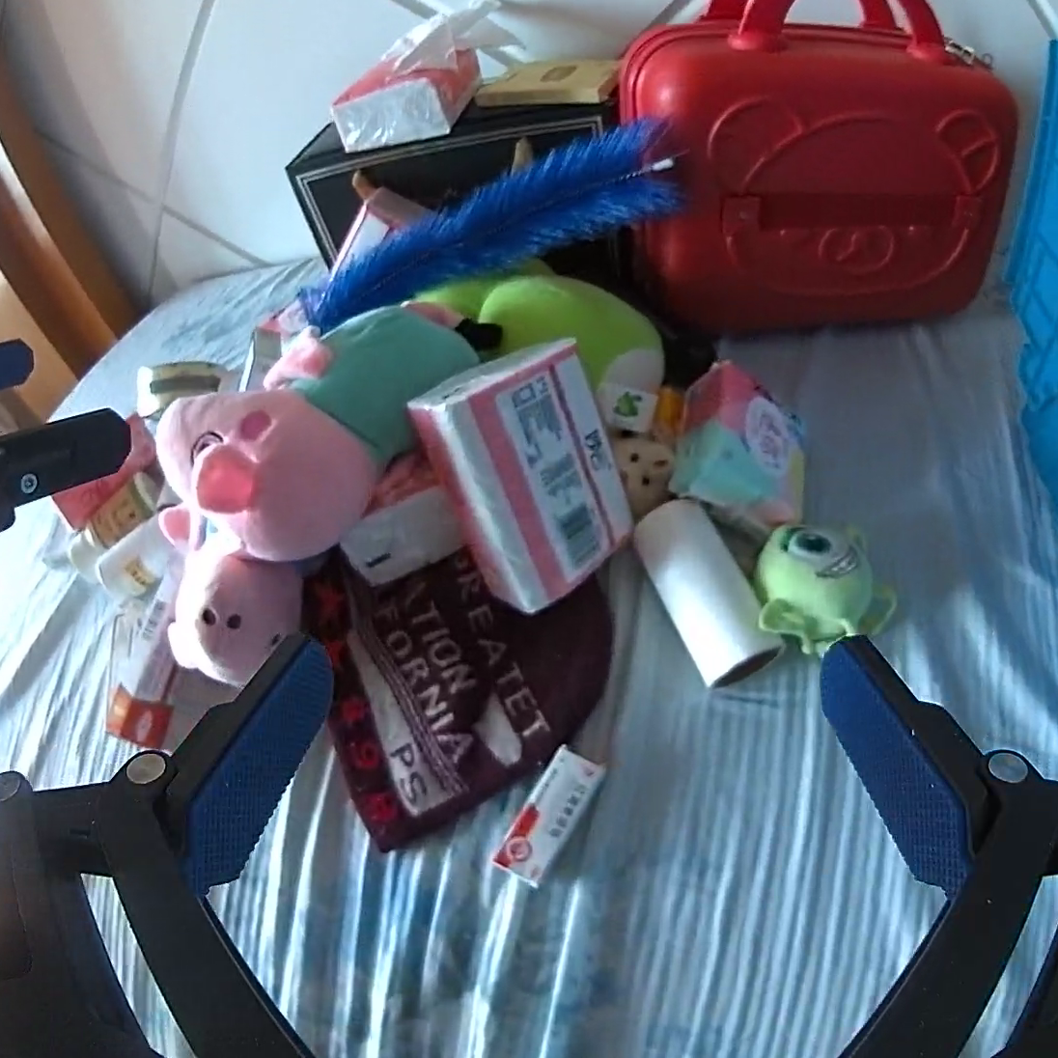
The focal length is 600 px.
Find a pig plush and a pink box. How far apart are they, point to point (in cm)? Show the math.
Pig plush: at (286, 462), depth ≈ 24.1 cm
Pink box: at (516, 445), depth ≈ 25.6 cm
Offset across the image ≈ 10.2 cm
Depth offset = 25.6 − 24.1 = 1.5 cm
Straight-line distance = √(offset across the image² + depth offset²) = √(10.2² + 1.5²) = 10.3 cm
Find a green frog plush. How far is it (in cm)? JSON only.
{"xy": [817, 589], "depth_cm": 25.2}
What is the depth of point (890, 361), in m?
0.39
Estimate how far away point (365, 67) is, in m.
0.43
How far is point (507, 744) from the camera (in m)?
0.26
